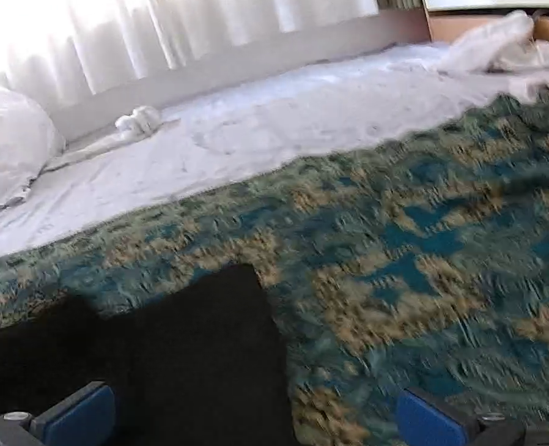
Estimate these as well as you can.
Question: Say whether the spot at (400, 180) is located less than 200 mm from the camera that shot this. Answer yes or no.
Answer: no

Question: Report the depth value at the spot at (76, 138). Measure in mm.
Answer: 1608 mm

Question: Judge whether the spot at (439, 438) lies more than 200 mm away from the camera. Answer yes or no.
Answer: no

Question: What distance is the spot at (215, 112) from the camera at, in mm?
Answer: 1239 mm

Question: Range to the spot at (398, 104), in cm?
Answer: 78.3 cm

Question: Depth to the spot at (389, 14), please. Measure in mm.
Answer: 1603 mm

